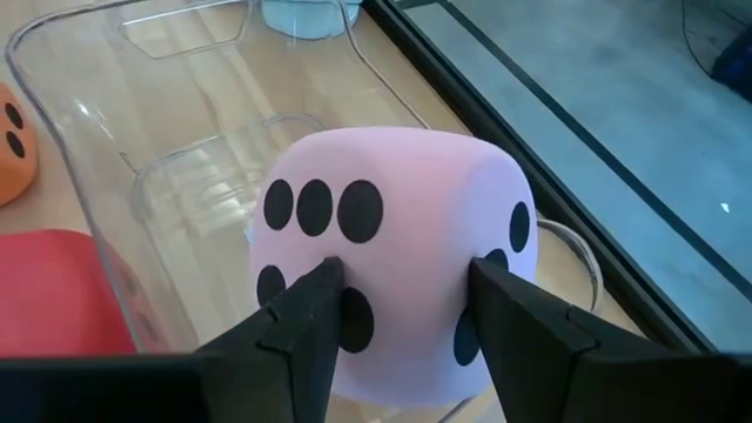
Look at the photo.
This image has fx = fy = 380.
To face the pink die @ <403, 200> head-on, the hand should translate 0.3 cm left and 2.3 cm up.
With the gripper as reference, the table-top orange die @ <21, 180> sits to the left.
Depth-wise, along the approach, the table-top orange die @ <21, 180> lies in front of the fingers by 12.6 cm.
